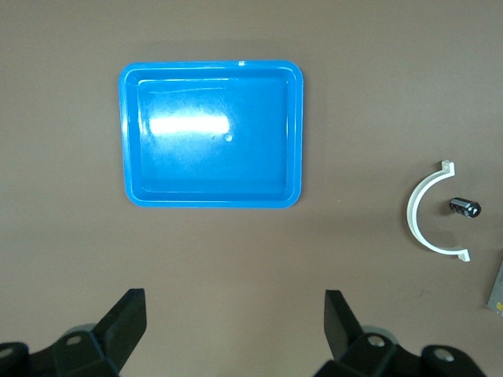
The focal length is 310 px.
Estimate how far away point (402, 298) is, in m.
0.621
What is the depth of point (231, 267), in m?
0.623
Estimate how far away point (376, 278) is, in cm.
61.6
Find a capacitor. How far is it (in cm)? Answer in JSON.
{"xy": [465, 207], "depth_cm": 54.0}
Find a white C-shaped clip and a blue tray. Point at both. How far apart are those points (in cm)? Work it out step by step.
White C-shaped clip: pixel (448, 172), depth ≈ 55.4 cm
Blue tray: pixel (212, 129), depth ≈ 58.0 cm
Difference in the image plane ≈ 44.3 cm
Depth difference = 58.0 − 55.4 = 2.6 cm
Straight-line distance = √(difference in the image plane² + depth difference²) = √(44.3² + 2.6²) = 44.4 cm
